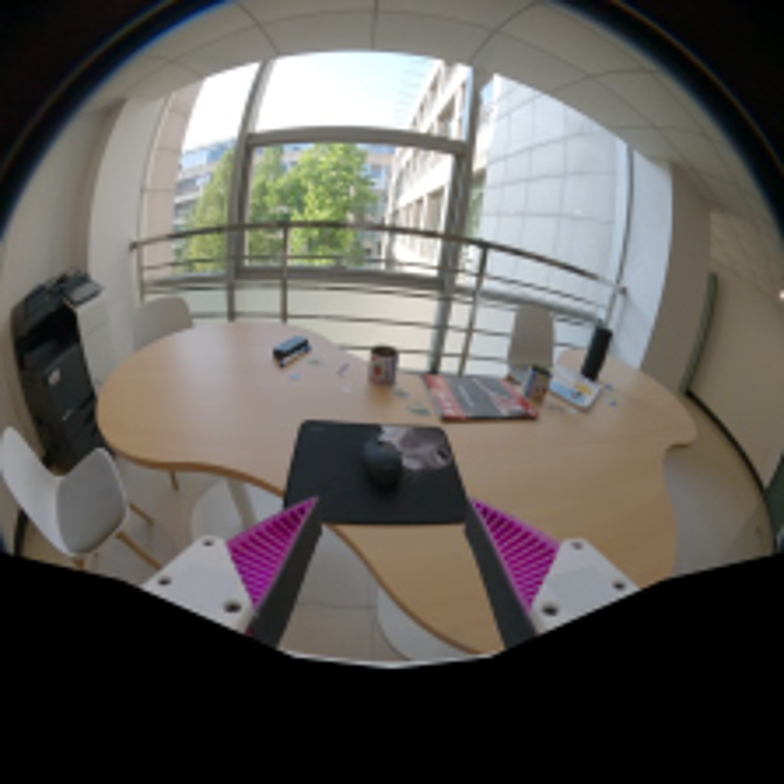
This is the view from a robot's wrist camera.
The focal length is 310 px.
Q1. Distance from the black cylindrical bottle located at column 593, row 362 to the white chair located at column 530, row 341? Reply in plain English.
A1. In the real scene, the white chair located at column 530, row 341 and the black cylindrical bottle located at column 593, row 362 are separated by 0.752 m, point to point.

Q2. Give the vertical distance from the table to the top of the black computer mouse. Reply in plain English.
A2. The top of the black computer mouse is 0.046 m above the table.

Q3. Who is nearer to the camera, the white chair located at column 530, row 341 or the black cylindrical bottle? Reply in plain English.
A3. Between the white chair located at column 530, row 341 and the black cylindrical bottle, the one closer to the camera is the black cylindrical bottle.

